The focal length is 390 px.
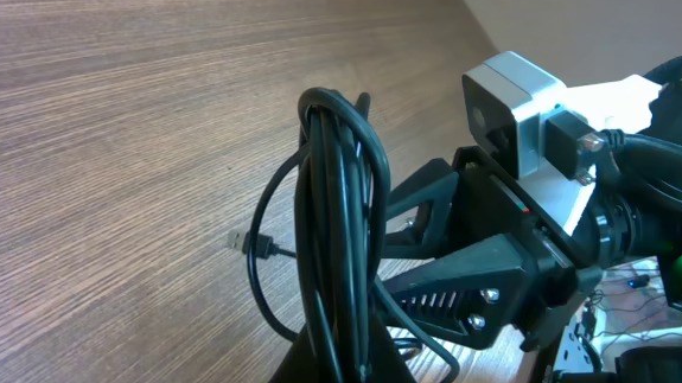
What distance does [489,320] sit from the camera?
17.3 centimetres

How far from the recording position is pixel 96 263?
250 millimetres

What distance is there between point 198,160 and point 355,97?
220mm

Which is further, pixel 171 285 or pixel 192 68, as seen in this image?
pixel 192 68

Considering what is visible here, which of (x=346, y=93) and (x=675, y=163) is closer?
(x=675, y=163)

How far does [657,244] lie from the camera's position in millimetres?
206

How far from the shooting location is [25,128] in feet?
0.841

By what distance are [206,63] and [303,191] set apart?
326 millimetres

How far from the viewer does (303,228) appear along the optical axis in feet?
0.263

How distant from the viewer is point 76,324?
0.232 meters

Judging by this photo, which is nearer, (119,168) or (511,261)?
(511,261)

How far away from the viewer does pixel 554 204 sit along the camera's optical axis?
0.572 feet

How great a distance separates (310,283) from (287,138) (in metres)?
0.318

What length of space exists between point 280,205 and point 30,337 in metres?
0.190

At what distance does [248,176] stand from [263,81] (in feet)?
0.370

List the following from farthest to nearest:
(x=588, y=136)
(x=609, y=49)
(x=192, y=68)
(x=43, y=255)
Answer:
(x=609, y=49), (x=192, y=68), (x=43, y=255), (x=588, y=136)

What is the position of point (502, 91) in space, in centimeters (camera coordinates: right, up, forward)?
(6.5, 4.0, 15.2)

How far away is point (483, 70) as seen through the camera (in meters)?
0.165

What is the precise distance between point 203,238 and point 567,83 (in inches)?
30.76

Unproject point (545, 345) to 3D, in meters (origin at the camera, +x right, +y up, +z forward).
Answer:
(0.102, -0.077, 0.190)

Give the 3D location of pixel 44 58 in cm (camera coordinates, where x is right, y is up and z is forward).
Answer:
(-21.5, 9.6, 28.0)

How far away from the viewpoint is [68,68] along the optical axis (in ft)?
0.940

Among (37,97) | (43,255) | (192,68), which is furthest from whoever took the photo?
(192,68)
